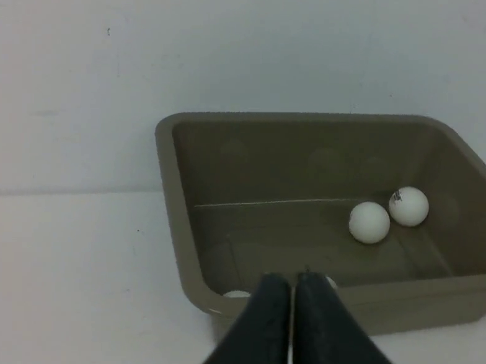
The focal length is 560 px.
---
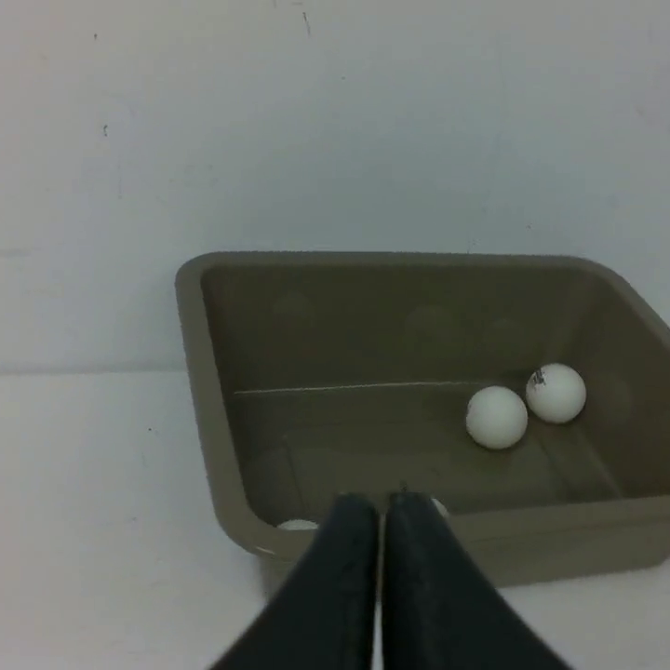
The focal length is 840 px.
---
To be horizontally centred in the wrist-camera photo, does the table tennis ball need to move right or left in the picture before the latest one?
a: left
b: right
a

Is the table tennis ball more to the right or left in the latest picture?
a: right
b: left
a

